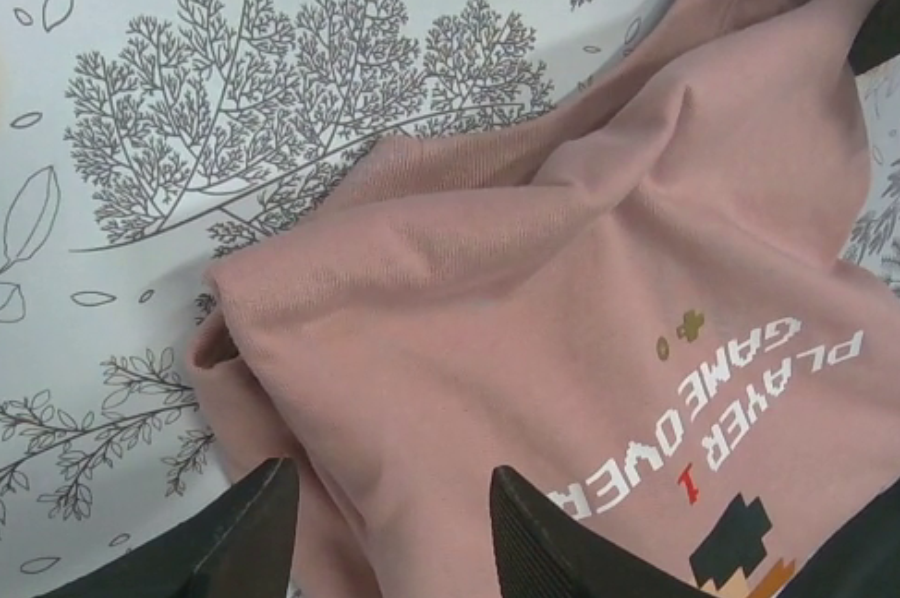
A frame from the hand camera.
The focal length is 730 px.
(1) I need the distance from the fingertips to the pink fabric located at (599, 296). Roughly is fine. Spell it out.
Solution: nine centimetres
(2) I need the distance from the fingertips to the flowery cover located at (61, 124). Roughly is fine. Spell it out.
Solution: ten centimetres
